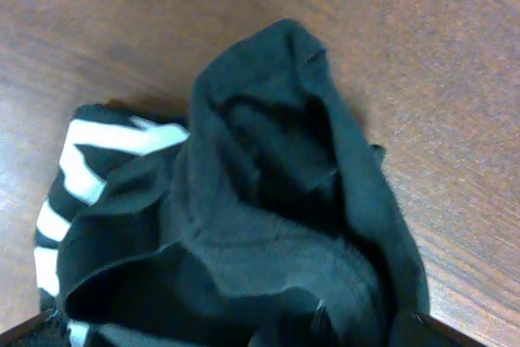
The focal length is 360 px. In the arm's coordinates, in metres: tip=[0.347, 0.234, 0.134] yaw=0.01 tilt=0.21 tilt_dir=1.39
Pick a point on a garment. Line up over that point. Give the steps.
Garment: pixel (237, 276)
Spot straight below the gripper: (228, 262)
Offset right in the image ~ 0.003 m
Offset up in the image ~ -0.006 m
Image right, in the arm's axes = (cos(yaw), sin(yaw)) = (cos(0.01), sin(0.01)) = (1.000, 0.010)
Image up, in the arm's axes = (-sin(yaw), cos(yaw)) = (-0.010, 1.000)
Move = offset right * image right + offset up * image up = 0.003 * (1.000, 0.010) + (-0.006) * (-0.010, 1.000) = (0.003, -0.006) m
Goal = tip + move = (0.347, 0.234) + (0.003, -0.006) = (0.350, 0.228) m
Length of the move = sqrt(0.003**2 + (-0.006)**2) = 0.007 m
Already lined up (within 0.02 m)? 0.007 < 0.02, so yes
